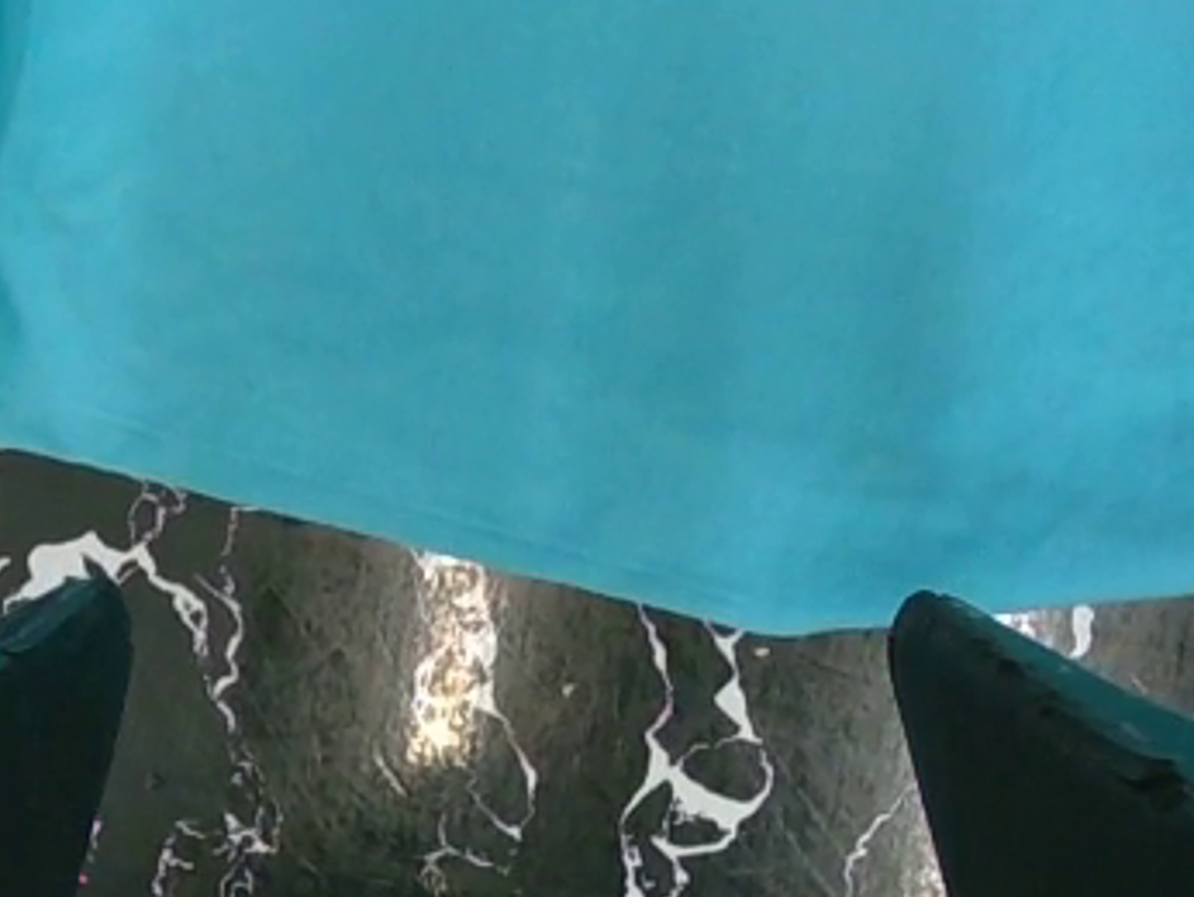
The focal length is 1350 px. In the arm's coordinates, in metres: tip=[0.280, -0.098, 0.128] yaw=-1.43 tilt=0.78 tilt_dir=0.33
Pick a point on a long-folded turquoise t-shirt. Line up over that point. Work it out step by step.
Long-folded turquoise t-shirt: pixel (764, 122)
Going straight down, the gripper lands at: (626, 499)
Gap right in the picture ≈ 0.024 m
Gap up in the picture ≈ 0.072 m
Picture right, in the arm's axes = (cos(yaw), sin(yaw)) = (cos(-1.43), sin(-1.43)) = (0.140, -0.990)
Picture up, in the arm's axes = (-sin(yaw), cos(yaw)) = (0.990, 0.140)
Move = gap right × picture right + gap up × picture up = 0.024 × (0.140, -0.990) + 0.072 × (0.990, 0.140) = (0.075, -0.014) m
New position = tip + move = (0.280, -0.098) + (0.075, -0.014) = (0.355, -0.112) m
Length of the move = √(0.075² + (-0.014)²) = 0.076 m
Lined up already (within 0.02 m)? 0.076 ≥ 0.02, so no
